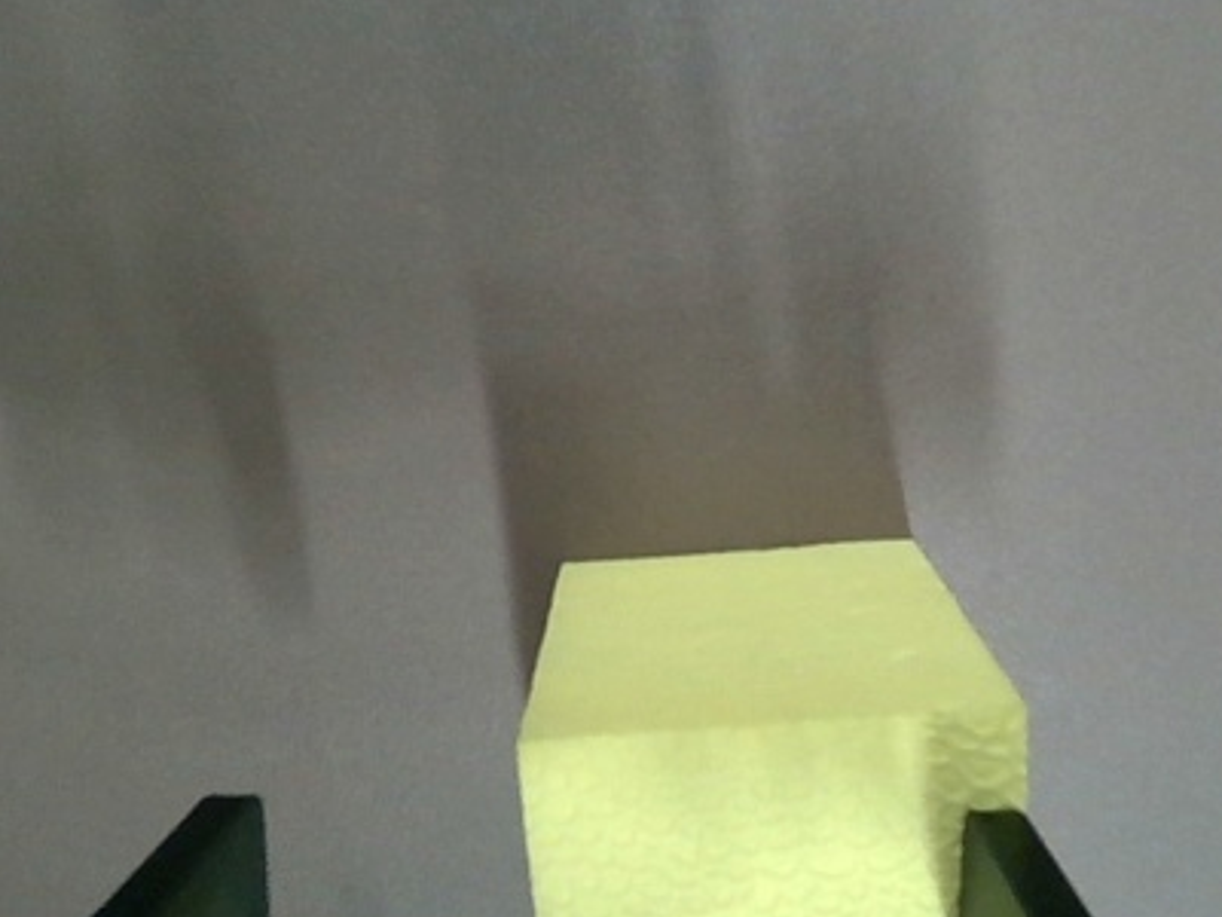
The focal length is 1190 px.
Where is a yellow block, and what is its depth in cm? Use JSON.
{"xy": [759, 744], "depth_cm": 13.6}
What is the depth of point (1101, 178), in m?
0.186
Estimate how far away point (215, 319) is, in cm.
18.9
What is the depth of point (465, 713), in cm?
20.4
